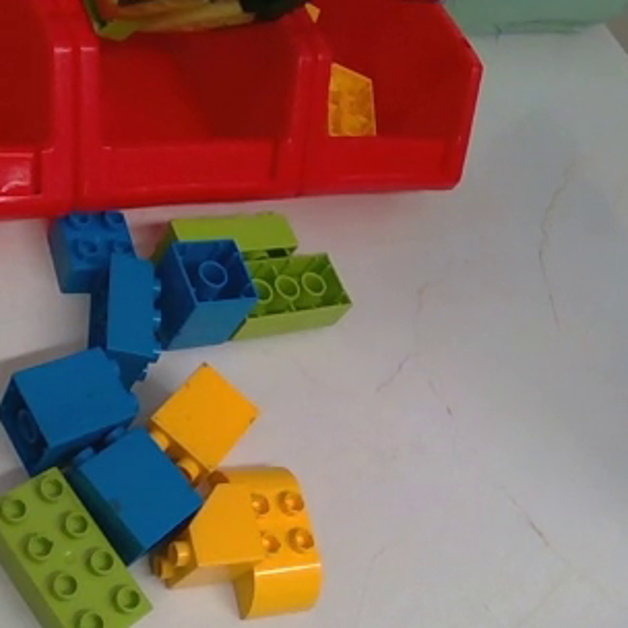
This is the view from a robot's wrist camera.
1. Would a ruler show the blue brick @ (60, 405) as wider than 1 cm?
Yes.
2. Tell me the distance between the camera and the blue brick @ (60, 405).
Around 29.7 cm.
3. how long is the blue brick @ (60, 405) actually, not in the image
Around 4.9 cm.
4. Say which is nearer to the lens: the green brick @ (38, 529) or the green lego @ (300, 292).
The green brick.
